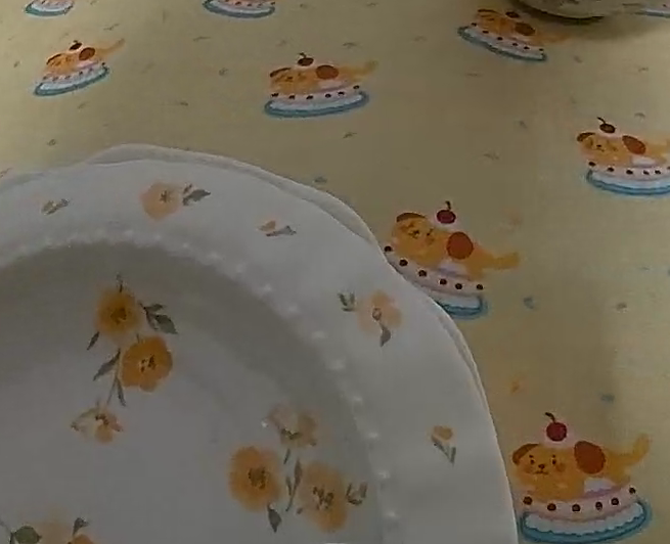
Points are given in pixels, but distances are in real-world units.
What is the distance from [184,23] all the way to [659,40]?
0.668 feet

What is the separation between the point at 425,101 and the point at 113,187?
11.4 centimetres

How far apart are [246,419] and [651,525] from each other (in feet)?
0.354

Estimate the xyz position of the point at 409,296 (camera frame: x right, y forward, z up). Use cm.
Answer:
(1.5, 13.0, -0.5)

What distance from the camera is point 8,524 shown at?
0.140m

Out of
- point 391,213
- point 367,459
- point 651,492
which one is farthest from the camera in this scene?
point 391,213

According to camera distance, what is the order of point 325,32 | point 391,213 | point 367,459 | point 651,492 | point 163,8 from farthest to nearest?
1. point 163,8
2. point 325,32
3. point 391,213
4. point 651,492
5. point 367,459

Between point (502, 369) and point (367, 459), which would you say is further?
point (502, 369)

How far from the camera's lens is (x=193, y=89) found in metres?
0.236

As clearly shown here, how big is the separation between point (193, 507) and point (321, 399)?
4.3 centimetres

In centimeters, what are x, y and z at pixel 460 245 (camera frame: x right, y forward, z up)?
(3.7, 18.8, 0.8)

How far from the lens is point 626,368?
0.163 metres

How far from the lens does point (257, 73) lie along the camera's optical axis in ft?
0.776

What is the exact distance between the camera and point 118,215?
0.154 m

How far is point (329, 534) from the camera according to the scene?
0.395ft

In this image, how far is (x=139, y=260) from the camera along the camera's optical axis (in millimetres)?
150

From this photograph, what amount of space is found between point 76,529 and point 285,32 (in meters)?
0.199

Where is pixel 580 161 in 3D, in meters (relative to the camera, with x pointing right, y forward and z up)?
(0.081, 0.202, 0.041)

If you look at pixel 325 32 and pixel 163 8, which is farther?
pixel 163 8

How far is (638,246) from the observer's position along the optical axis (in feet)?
0.602

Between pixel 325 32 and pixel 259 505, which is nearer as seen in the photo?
pixel 259 505

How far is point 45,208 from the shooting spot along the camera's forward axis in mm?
160

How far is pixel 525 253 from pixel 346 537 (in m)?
0.106
